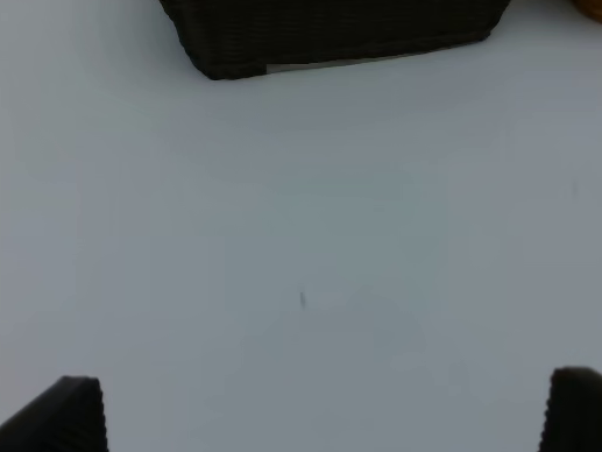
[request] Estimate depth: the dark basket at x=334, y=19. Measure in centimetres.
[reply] About 49 cm
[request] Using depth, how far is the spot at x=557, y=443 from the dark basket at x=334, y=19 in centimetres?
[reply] About 41 cm
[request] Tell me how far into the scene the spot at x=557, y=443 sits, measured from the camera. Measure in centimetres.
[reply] About 12 cm
